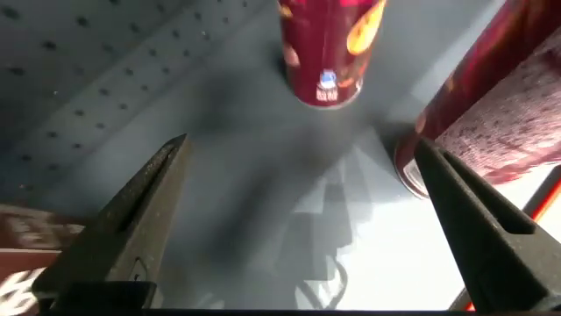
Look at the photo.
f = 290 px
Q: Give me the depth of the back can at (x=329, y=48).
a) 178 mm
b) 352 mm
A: a
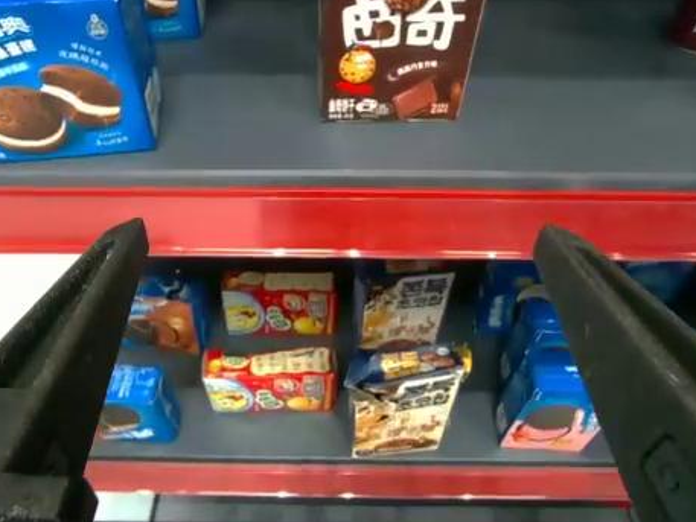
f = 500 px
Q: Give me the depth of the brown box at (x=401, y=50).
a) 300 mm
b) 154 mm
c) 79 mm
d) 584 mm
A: a
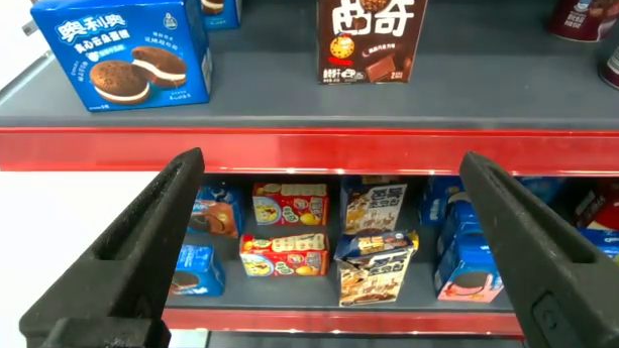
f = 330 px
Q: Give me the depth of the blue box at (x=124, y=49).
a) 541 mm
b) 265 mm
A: b
